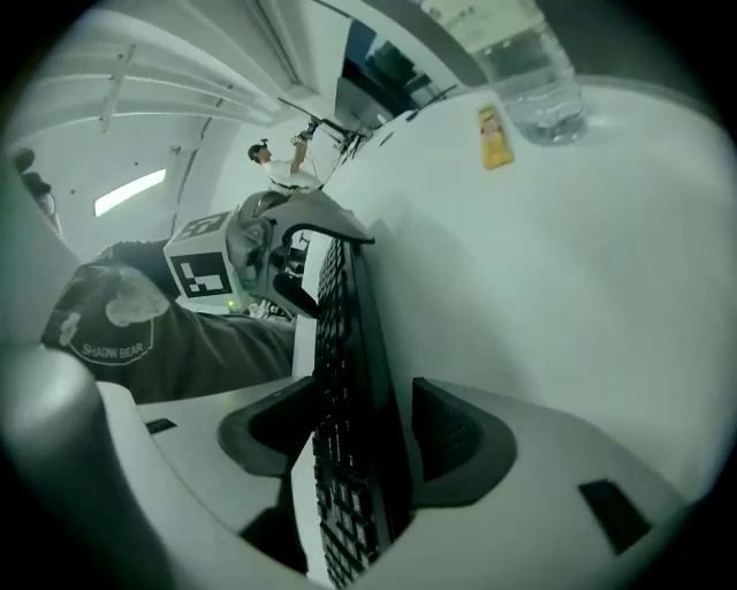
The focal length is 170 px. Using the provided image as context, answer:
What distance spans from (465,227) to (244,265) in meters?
0.193

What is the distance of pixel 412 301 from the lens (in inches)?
5.68

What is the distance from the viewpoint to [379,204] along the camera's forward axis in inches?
10.79

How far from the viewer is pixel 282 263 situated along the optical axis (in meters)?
0.187

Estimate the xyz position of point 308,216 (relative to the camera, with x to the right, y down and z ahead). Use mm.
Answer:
(-57, -72, 151)

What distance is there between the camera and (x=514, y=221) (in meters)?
0.092

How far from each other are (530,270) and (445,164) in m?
0.171

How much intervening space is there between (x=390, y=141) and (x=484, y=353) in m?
0.541

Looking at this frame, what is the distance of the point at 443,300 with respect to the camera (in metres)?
0.121

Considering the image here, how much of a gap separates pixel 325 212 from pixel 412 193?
123 mm

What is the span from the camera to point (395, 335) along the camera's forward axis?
0.146 m

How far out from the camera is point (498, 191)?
0.107 metres

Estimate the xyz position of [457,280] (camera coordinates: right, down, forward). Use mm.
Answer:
(63, -9, 116)

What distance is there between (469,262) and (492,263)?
1.7 centimetres

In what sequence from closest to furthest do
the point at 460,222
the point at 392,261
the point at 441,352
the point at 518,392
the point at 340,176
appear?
the point at 518,392 → the point at 441,352 → the point at 460,222 → the point at 392,261 → the point at 340,176

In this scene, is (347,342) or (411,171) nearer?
(347,342)

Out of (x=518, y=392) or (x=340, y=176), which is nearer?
(x=518, y=392)

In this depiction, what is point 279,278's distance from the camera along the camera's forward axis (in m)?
0.192

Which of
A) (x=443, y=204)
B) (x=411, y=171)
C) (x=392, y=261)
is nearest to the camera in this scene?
(x=443, y=204)

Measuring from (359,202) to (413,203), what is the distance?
0.691 ft

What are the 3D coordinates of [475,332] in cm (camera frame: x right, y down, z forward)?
(6.4, 2.4, 9.4)

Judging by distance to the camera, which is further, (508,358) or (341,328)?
(341,328)

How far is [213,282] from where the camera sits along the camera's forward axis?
0.139 meters
